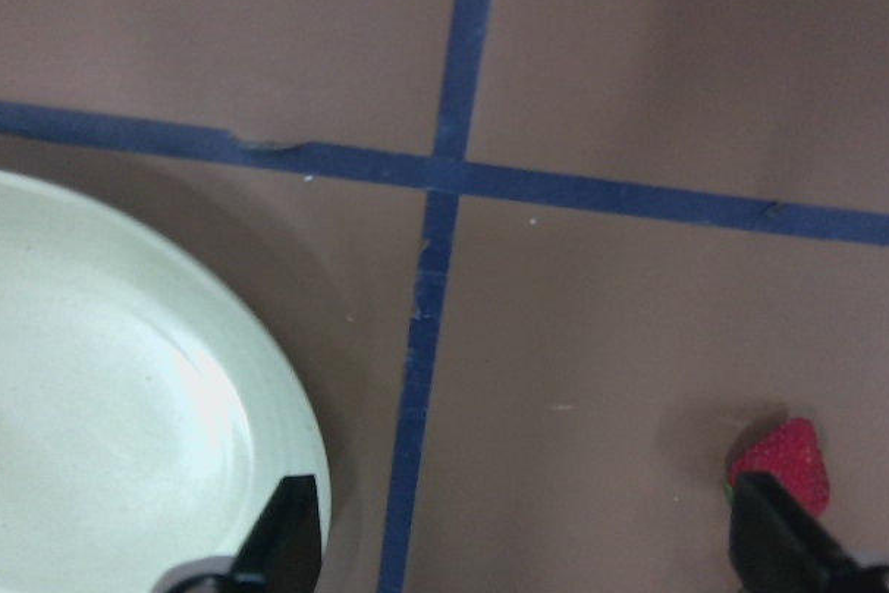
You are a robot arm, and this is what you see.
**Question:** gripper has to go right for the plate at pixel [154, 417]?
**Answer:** no

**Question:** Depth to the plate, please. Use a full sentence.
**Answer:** Relative to the camera, the plate sits at a depth of 22.1 cm.

